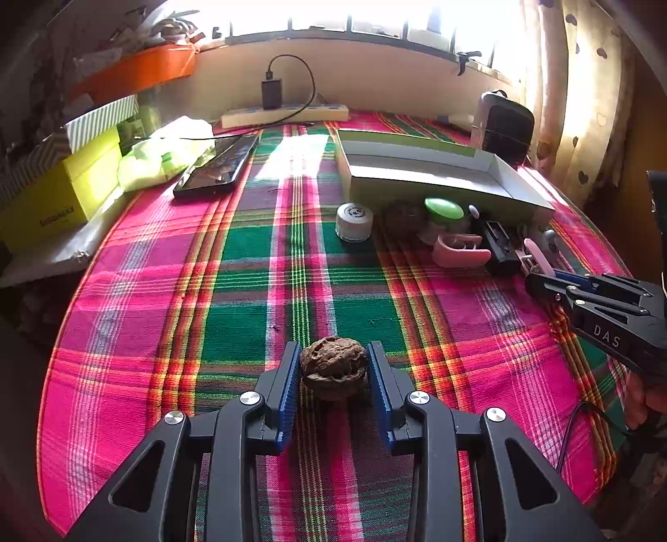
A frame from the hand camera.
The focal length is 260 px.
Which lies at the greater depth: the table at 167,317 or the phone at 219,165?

Out of the table at 167,317 and the phone at 219,165, the one further from the camera is the phone.

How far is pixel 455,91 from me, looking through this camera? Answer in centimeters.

In this image, the depth of pixel 455,91 is roughly 49.0 cm.

